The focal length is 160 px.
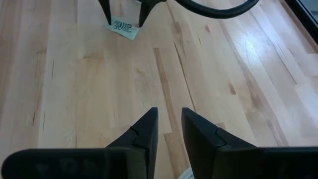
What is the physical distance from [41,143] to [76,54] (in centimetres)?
14.2

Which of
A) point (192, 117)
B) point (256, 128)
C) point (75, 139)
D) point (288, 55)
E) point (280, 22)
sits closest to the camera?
point (192, 117)

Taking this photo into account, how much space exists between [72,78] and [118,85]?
7.1cm

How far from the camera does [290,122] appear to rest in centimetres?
27.7

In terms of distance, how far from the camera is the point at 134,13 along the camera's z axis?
327 millimetres

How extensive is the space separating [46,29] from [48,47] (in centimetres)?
4.1

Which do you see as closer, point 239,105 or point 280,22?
point 239,105

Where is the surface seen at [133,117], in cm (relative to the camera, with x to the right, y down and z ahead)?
(-3.6, 4.2, 23.8)

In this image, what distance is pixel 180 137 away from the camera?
0.237 meters

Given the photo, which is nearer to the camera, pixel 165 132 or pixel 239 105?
pixel 165 132

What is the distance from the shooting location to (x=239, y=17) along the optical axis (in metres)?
0.380

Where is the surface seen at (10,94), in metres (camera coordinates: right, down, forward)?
(-0.206, 0.008, 0.223)

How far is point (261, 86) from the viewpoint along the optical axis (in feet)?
0.989

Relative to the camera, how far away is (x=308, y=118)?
288 mm

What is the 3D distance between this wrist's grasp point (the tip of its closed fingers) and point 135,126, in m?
0.039

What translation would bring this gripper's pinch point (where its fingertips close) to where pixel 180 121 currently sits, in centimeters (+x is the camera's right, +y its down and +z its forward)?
(2.4, 3.1, 13.8)

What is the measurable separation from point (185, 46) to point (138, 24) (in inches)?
3.92

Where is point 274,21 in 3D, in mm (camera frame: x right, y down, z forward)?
(287, -167, 396)

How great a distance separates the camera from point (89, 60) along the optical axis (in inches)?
10.48

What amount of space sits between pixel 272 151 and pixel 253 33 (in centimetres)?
40.5

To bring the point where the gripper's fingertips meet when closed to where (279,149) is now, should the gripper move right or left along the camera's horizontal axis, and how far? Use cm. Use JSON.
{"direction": "right", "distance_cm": 1.7}

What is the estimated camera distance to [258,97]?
29.1 cm

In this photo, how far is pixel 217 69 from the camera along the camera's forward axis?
30.2 cm

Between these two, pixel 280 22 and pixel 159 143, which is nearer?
pixel 159 143

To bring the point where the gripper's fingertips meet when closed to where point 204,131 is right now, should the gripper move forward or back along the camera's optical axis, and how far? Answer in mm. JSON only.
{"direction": "back", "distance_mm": 37}

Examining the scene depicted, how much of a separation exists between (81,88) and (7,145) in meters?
0.110

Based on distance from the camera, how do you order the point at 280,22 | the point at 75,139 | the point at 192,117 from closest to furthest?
the point at 192,117 < the point at 75,139 < the point at 280,22
